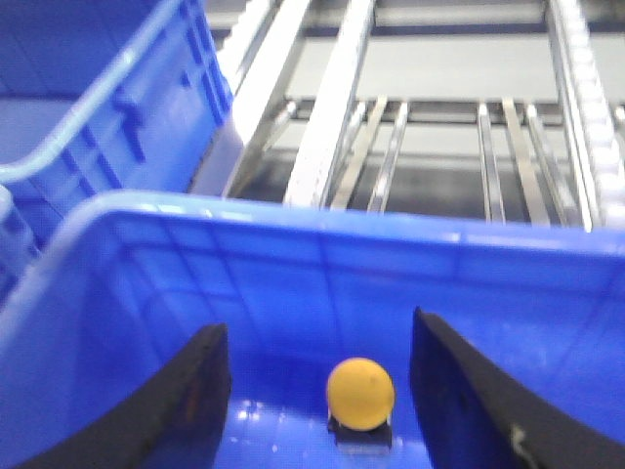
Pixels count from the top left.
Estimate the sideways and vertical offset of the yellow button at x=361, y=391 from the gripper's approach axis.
right by 1.0 inches, down by 4.2 inches
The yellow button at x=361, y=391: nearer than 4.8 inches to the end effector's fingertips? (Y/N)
N
